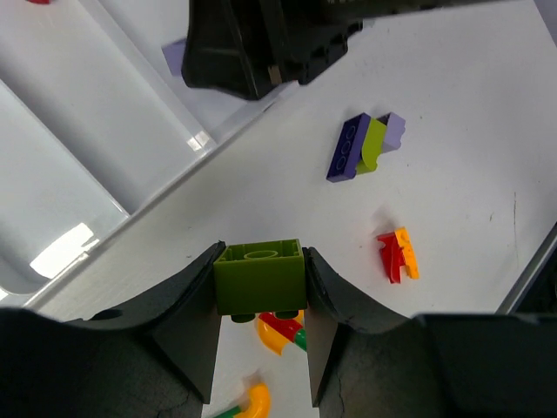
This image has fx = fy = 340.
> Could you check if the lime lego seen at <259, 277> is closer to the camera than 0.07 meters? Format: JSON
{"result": false}
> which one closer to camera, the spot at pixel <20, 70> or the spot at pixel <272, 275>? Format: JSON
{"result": "spot at pixel <272, 275>"}
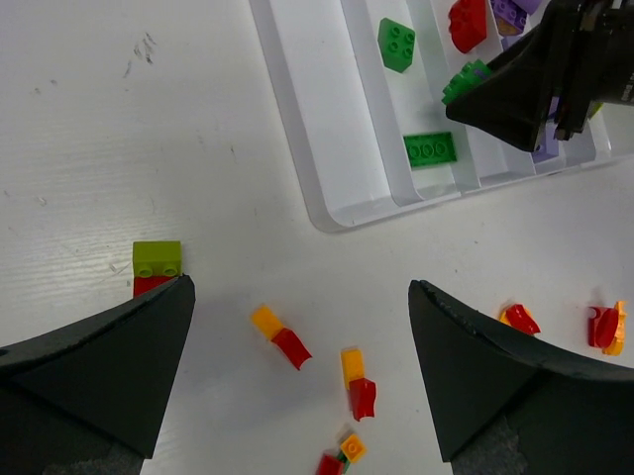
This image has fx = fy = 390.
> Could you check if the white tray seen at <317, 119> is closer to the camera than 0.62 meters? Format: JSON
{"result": true}
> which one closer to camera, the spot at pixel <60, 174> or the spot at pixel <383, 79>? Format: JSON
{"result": "spot at pixel <60, 174>"}
